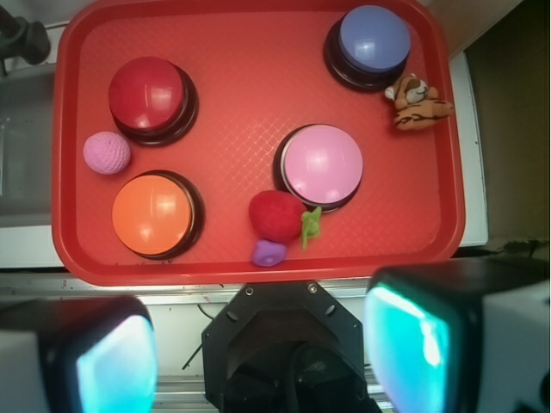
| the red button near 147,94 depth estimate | 9.7 in |
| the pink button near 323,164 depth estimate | 9.8 in |
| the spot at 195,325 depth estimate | 10.9 in |
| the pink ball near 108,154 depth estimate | 9.7 in |
